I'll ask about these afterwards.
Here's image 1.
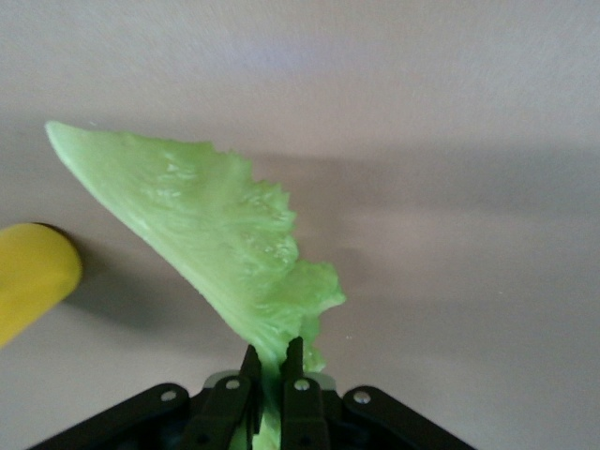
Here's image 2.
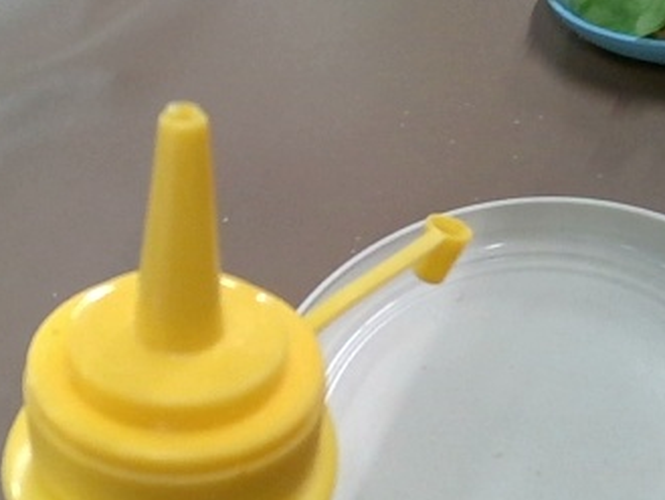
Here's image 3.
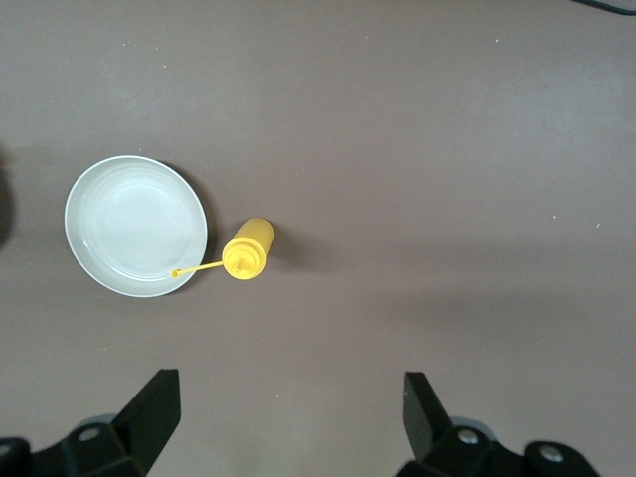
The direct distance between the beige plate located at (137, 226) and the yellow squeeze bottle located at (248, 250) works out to twenty-four centimetres.
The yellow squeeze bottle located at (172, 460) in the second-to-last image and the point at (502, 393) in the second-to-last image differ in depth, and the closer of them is the yellow squeeze bottle located at (172, 460) in the second-to-last image.
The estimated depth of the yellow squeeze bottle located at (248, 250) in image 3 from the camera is forty centimetres.
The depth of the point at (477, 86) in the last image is fifty centimetres.
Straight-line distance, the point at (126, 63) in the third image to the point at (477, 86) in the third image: forty-six centimetres.
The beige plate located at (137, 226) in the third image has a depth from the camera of fifty-four centimetres.
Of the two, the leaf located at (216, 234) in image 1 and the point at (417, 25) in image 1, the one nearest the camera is the leaf located at (216, 234) in image 1.
